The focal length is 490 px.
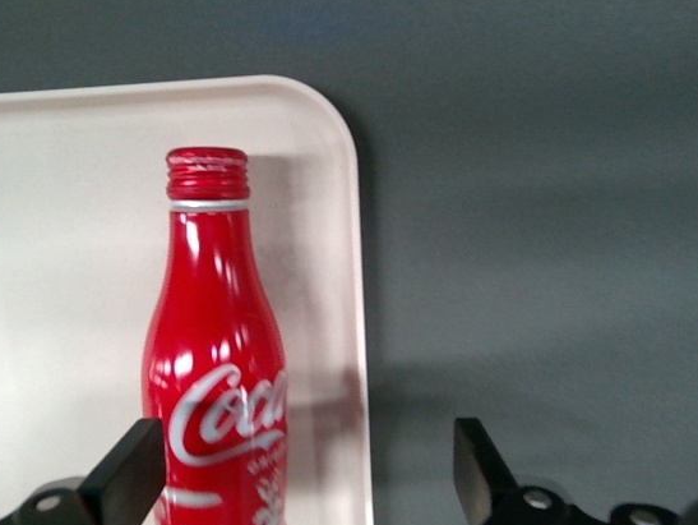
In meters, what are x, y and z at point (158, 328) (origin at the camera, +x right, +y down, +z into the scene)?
(-0.064, 0.022, 0.162)

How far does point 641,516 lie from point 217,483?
119 millimetres

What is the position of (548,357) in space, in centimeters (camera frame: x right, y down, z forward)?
(8.4, 4.0, 20.9)

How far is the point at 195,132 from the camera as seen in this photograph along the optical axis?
0.198 meters

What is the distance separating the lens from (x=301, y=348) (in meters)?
0.207

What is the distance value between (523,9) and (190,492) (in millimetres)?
213

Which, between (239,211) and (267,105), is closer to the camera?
(239,211)

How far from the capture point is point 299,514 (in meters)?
0.216

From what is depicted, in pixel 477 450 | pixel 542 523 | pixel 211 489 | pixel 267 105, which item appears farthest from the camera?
pixel 267 105

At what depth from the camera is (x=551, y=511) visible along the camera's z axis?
0.304 feet

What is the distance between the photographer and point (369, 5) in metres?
0.192

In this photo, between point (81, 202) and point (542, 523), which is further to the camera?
point (81, 202)

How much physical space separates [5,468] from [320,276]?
0.169 m

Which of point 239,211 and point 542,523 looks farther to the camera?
point 239,211

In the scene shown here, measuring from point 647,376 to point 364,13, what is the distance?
0.190 meters

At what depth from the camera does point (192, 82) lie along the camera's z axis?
0.191 meters

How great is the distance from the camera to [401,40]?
0.636ft

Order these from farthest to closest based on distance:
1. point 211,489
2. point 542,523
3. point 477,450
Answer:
point 211,489 > point 477,450 > point 542,523

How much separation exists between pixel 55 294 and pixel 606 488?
25.3 cm

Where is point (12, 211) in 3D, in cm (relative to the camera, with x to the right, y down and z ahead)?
(-14.3, -2.2, 20.3)

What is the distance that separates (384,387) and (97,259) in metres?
0.134

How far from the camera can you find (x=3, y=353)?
211 millimetres

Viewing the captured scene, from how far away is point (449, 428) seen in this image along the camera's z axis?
8.41 inches
